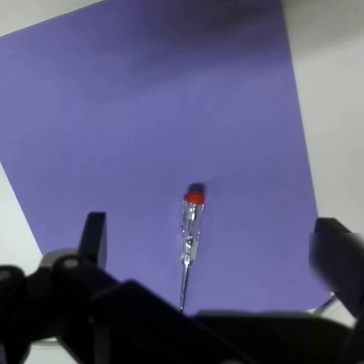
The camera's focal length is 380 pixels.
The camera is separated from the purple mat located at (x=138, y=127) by 12.9 inches.
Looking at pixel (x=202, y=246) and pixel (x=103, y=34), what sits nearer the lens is pixel (x=103, y=34).
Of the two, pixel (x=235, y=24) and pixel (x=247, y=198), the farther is pixel (x=247, y=198).
